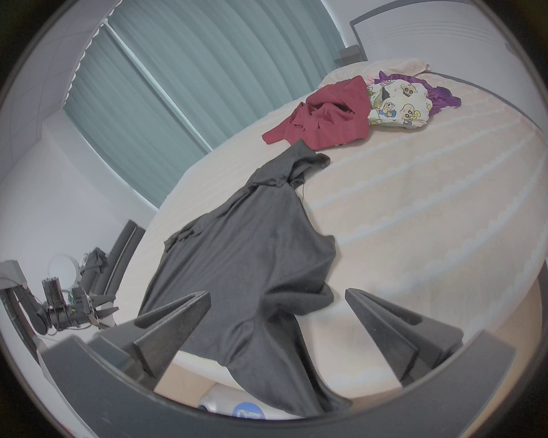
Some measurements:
The surface at (326, 222) — depth, in mm? Reply in plain English.
=> It's 201 mm away.
Ranking the surface at (181, 189) and the surface at (251, 107) by distance from the camera, which comes out farther? Reply in plain English.
=> Farther: the surface at (251, 107)
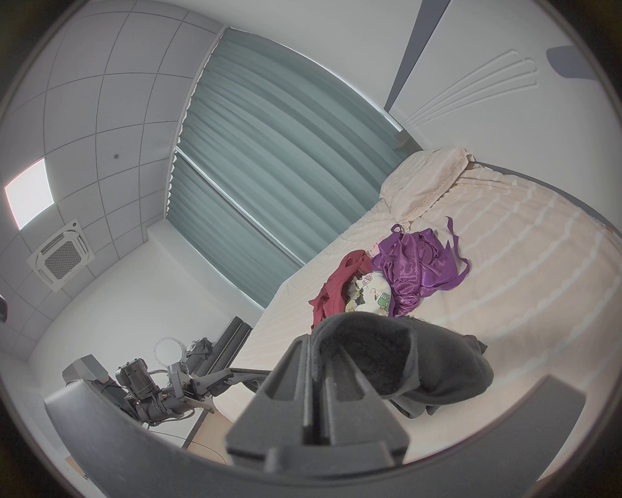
The surface at (431, 114) — depth, in mm? Reply in plain English.
=> It's 450 mm away.
Ranking the surface at (220, 267) and the surface at (383, 127) by distance from the camera, which comes out farther? Reply in plain English.
=> Farther: the surface at (220, 267)
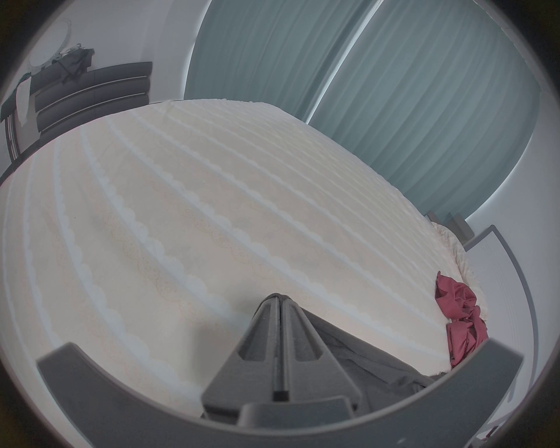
The surface at (276, 117) — depth, in mm? Reply in plain English.
=> It's 647 mm away.
Ranking the surface at (292, 138) and the surface at (219, 320) by distance from the camera, which comes out farther? Reply in plain English.
=> Farther: the surface at (292, 138)
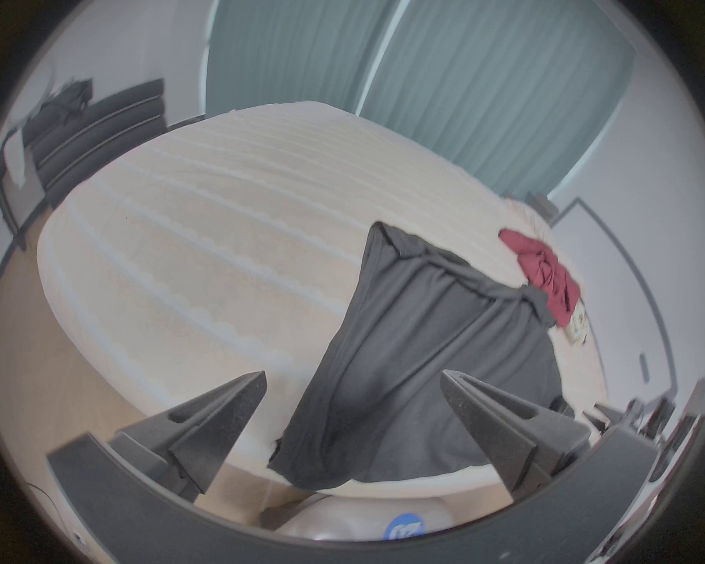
The surface at (397, 259) — depth, in mm? Reply in plain English.
=> It's 275 mm away.
Ranking the surface at (338, 346) and the surface at (293, 190) by distance from the camera, which comes out farther? Reply in plain English.
=> Farther: the surface at (293, 190)
